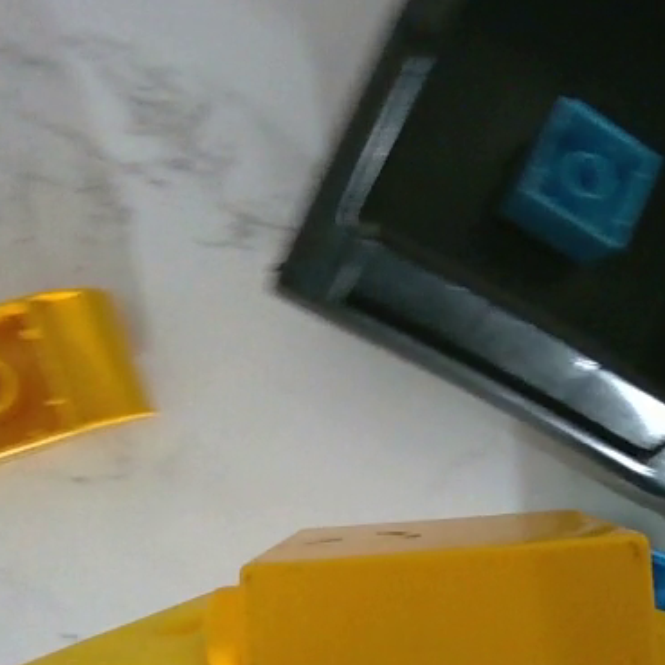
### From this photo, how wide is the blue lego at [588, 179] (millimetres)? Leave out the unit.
35

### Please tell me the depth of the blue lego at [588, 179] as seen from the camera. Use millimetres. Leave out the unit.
198

